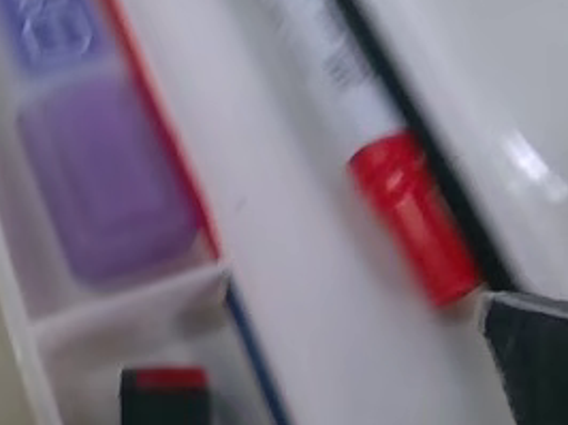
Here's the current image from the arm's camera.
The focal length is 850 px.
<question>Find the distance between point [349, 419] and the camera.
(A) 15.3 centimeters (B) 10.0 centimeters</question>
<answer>A</answer>
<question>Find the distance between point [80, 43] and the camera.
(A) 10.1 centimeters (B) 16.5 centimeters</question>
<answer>B</answer>
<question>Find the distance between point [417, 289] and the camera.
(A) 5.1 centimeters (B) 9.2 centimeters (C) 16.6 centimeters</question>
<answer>C</answer>
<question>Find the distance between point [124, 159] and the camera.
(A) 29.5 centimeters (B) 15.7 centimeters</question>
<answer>B</answer>
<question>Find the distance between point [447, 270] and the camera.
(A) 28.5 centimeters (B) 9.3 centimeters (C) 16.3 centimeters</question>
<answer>C</answer>
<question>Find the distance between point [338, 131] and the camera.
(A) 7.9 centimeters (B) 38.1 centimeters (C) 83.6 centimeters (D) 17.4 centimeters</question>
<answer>D</answer>
